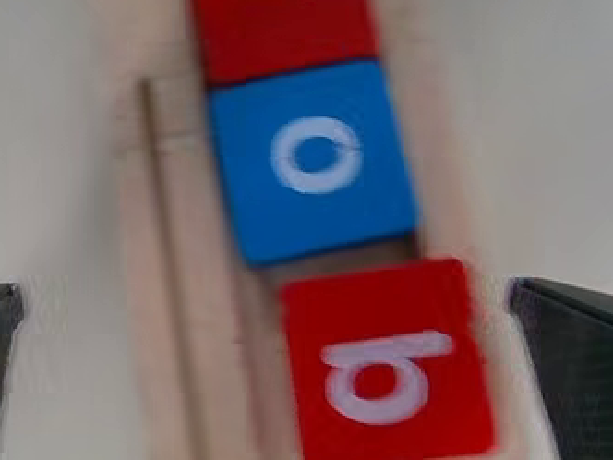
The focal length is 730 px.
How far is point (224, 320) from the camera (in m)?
0.138
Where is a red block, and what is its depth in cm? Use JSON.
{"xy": [386, 364], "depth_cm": 11.2}
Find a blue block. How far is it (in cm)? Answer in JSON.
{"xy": [309, 145], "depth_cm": 13.5}
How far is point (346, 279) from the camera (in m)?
0.115
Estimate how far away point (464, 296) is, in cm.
11.2
